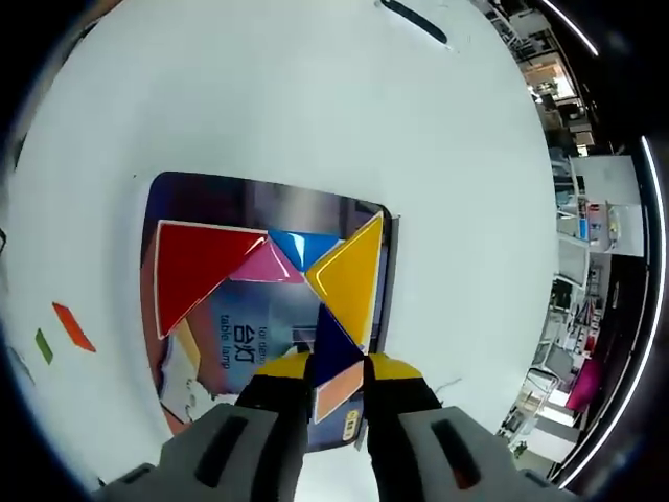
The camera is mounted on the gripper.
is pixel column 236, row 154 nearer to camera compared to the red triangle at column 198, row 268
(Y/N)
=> N
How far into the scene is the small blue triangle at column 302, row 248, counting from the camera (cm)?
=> about 11.9 cm
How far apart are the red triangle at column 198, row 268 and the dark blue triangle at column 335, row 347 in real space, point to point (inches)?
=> about 3.6 in
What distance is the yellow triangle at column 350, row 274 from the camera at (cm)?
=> about 13.1 cm
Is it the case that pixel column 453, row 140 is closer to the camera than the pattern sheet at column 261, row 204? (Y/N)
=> N
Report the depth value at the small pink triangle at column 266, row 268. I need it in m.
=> about 0.111 m
